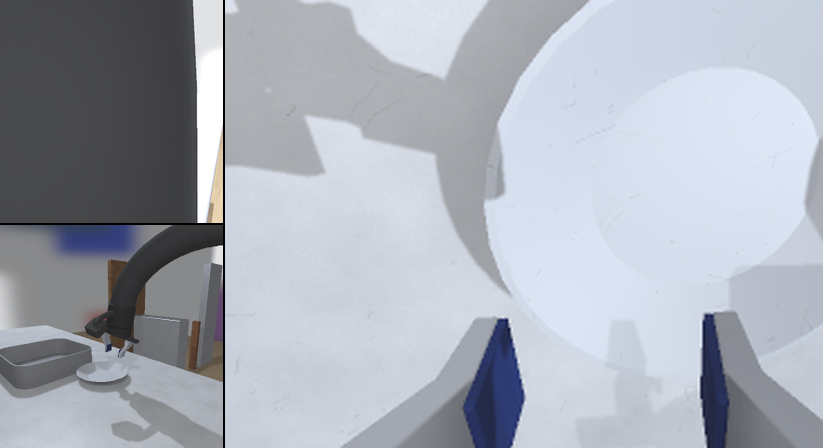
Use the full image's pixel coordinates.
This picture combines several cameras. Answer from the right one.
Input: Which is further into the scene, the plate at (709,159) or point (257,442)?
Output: Point (257,442).
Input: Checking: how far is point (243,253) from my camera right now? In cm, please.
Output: 19.5 centimetres.
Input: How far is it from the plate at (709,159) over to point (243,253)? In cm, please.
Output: 16.1 centimetres.
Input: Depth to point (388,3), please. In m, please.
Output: 0.154 metres.
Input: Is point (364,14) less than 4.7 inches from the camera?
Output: No.
